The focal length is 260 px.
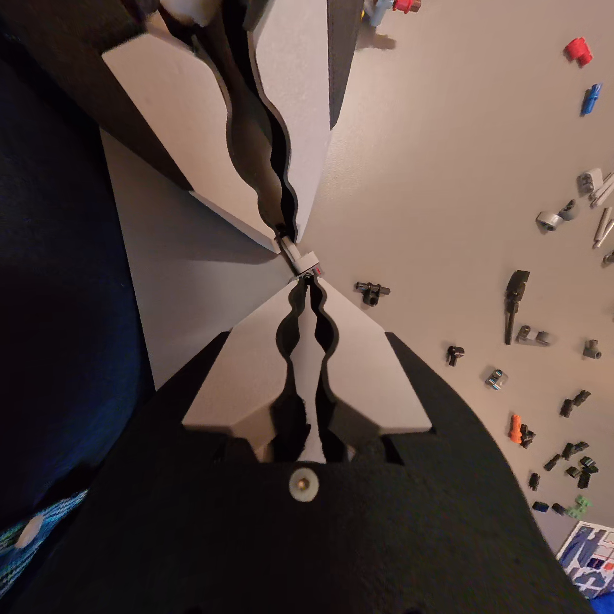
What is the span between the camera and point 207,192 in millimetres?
102

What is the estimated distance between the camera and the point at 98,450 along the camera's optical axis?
0.492 ft

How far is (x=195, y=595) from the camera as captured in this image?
38 millimetres

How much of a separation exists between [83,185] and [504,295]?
0.277m

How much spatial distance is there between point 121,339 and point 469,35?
27.3cm

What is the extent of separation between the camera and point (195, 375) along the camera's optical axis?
0.251ft

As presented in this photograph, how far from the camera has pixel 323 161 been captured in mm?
113

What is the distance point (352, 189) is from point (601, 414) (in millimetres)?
315

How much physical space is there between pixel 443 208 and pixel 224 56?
154 millimetres

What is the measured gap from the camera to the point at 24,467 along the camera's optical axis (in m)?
0.113

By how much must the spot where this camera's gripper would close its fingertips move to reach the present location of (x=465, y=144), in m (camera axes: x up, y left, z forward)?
(0.090, -0.102, 0.014)

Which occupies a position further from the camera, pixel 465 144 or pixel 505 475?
pixel 465 144

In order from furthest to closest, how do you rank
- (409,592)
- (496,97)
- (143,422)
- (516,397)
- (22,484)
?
(516,397)
(496,97)
(22,484)
(143,422)
(409,592)

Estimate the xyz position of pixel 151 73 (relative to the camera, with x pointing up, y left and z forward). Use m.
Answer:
(0.064, 0.042, 0.070)

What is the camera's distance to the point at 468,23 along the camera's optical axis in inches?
5.95

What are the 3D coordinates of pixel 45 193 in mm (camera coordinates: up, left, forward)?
(52, 119, 117)

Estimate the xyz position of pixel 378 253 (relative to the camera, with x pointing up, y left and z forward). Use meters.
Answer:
(0.036, -0.048, 0.173)

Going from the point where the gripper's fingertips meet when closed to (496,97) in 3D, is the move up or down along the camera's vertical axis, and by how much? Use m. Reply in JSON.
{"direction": "up", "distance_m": 0.118}

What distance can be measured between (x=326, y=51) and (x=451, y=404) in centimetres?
11.5

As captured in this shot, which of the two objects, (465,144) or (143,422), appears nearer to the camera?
(143,422)

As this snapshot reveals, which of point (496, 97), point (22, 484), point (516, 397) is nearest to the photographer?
point (22, 484)

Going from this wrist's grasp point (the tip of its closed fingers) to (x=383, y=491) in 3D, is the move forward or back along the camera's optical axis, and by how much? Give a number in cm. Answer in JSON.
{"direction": "back", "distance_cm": 10.4}

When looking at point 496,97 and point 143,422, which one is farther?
point 496,97

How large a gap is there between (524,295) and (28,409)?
0.307 meters

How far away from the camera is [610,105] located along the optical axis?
17.7 cm

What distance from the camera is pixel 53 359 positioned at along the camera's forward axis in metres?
0.120

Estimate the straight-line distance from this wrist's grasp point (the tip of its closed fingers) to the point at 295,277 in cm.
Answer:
1.5
